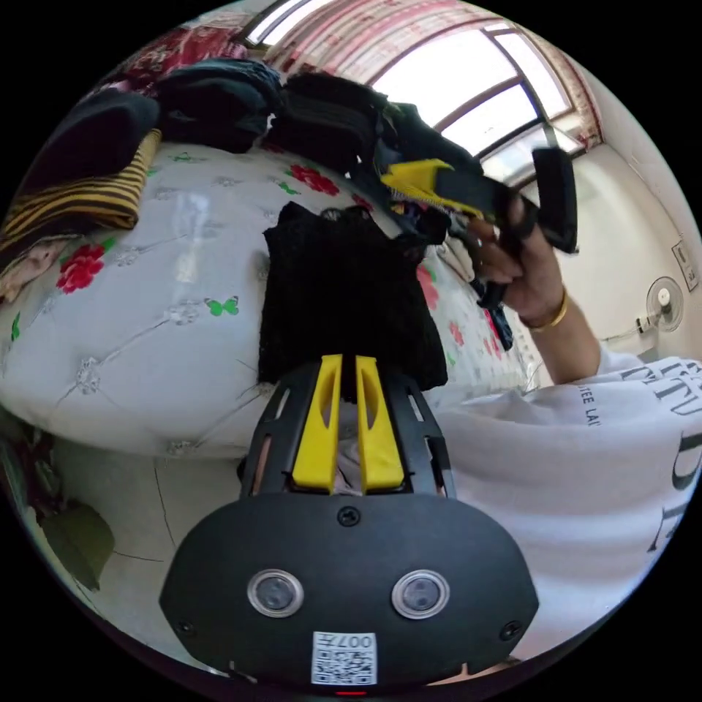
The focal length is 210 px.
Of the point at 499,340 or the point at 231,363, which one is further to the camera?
the point at 499,340

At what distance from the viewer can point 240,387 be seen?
218 millimetres

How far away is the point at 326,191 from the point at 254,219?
0.337 metres

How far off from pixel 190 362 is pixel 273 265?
0.179 m

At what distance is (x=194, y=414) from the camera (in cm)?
17.9

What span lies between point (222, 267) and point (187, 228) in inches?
4.29

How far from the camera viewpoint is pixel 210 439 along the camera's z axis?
0.189 meters

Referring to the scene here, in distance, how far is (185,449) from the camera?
171 mm

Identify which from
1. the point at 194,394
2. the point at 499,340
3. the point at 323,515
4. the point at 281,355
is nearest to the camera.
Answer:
the point at 323,515

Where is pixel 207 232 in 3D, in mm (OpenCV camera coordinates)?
(-237, -203, 248)

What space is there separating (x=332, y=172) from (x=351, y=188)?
0.108m

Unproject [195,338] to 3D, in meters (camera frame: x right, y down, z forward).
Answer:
(-0.185, -0.022, 0.200)

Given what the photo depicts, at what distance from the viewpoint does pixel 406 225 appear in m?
0.733

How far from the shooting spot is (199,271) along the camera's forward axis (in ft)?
0.737

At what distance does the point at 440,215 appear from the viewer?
2.268 feet

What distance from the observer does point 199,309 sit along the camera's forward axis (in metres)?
0.212

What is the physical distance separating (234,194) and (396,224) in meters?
0.629

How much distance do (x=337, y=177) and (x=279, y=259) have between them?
0.639 metres

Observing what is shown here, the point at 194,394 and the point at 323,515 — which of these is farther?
the point at 194,394

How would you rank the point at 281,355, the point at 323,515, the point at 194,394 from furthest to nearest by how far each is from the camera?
the point at 281,355
the point at 194,394
the point at 323,515

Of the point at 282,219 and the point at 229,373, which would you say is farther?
the point at 282,219

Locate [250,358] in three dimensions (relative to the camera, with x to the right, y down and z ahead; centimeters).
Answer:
(-12.6, 0.2, 23.5)

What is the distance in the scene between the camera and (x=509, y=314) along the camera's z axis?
174.2 cm
